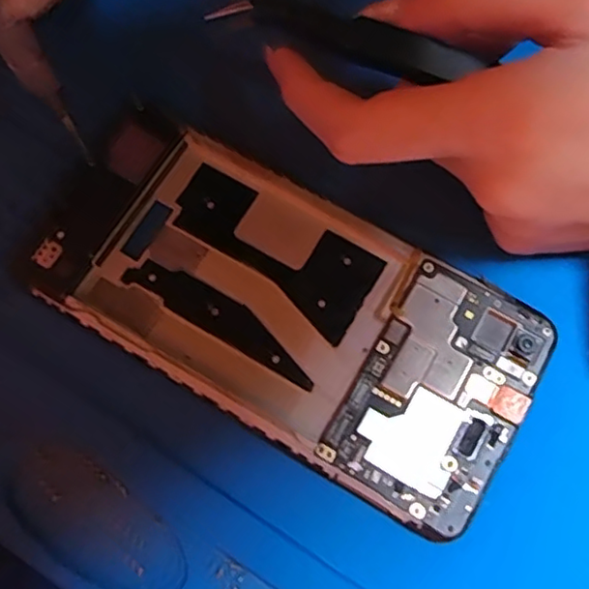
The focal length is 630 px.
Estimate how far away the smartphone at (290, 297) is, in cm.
18.3
